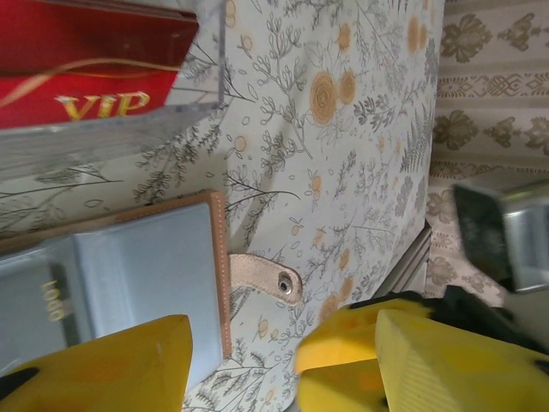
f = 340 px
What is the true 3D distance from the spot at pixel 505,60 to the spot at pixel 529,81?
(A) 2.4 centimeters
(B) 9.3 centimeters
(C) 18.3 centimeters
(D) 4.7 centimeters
D
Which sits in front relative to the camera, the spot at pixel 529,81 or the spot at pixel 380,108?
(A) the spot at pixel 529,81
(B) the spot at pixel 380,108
B
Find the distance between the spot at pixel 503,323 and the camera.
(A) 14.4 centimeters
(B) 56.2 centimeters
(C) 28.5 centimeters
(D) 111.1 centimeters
A
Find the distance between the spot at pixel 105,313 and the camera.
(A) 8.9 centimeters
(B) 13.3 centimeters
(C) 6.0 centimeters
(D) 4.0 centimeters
B
